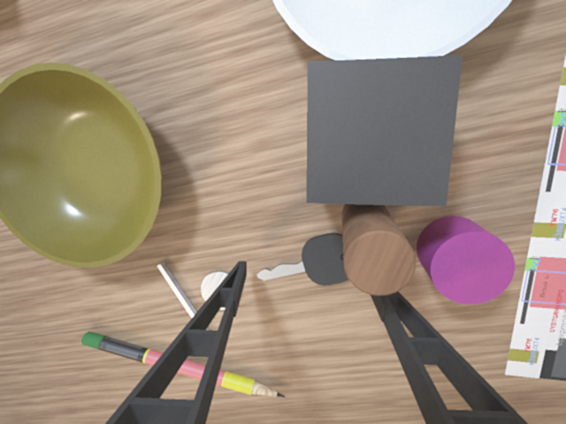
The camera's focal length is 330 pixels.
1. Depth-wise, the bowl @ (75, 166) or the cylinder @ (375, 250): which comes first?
The cylinder is closest.
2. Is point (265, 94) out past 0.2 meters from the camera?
No.
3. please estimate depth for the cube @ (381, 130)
I'd estimate 0.112 meters.
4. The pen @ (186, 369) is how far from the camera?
Roughly 0.200 meters.
